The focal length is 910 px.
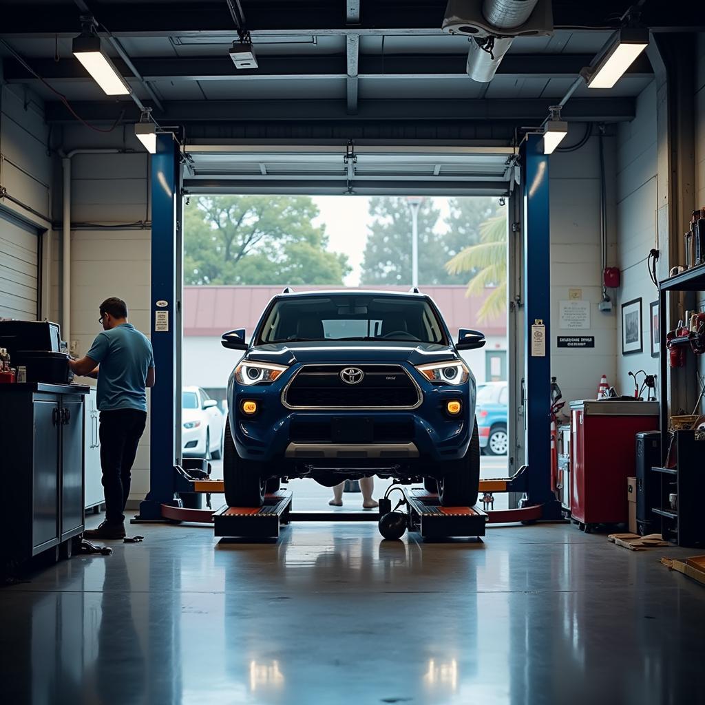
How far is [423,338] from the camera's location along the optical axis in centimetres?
722

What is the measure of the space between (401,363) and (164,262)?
336 cm

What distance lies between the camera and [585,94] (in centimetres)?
978

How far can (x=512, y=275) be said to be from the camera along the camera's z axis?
35.3 feet

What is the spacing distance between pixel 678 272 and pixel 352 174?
14.2 feet

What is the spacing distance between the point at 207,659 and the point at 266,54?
6.60 m

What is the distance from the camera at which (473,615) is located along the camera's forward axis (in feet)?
14.2

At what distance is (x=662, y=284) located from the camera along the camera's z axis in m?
7.11

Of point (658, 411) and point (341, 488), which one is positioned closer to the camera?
point (658, 411)

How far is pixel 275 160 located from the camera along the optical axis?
10.1 meters

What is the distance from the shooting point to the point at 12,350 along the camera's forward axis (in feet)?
20.0

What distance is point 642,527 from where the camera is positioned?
733 cm

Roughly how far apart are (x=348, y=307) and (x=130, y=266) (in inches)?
168

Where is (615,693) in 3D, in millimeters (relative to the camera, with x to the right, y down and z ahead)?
(886, 1151, 3059)

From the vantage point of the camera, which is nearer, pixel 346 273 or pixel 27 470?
pixel 27 470

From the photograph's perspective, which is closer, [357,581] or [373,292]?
[357,581]

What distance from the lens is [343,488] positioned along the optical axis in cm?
1059

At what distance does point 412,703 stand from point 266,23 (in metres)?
6.06

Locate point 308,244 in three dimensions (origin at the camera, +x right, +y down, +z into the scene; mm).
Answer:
(-1802, -4442, 37375)

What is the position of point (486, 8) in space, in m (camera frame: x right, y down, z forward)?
(0.89, -2.28, 6.02)

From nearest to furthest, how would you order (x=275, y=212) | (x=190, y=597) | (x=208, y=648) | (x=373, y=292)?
(x=208, y=648)
(x=190, y=597)
(x=373, y=292)
(x=275, y=212)

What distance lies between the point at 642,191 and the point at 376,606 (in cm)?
666

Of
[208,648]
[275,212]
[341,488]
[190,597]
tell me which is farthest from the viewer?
[275,212]
